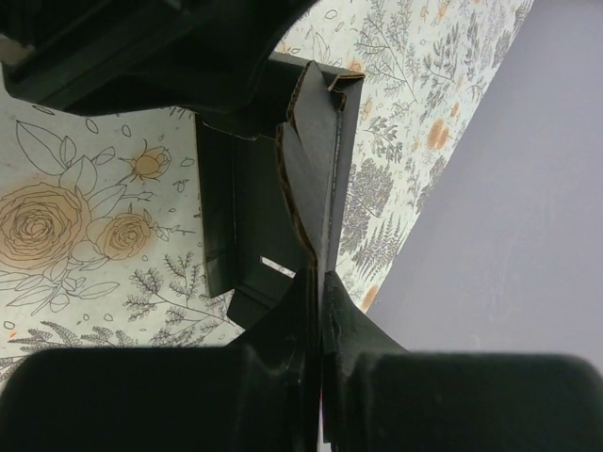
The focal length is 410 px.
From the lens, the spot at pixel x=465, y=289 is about 60.4 centimeters away.
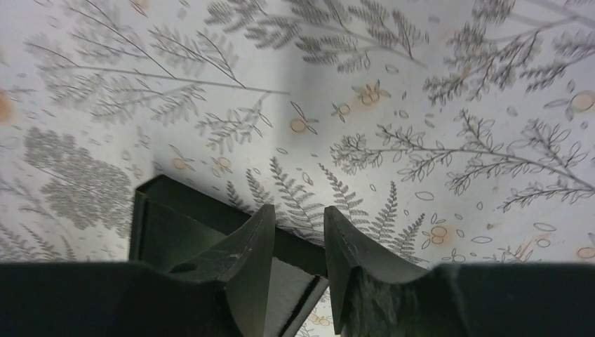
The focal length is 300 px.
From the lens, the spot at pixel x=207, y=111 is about 18.1 centimeters away.
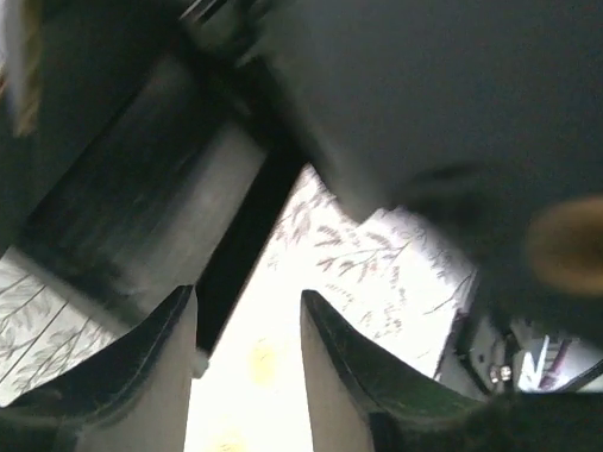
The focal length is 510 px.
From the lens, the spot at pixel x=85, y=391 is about 7.3 centimeters away.
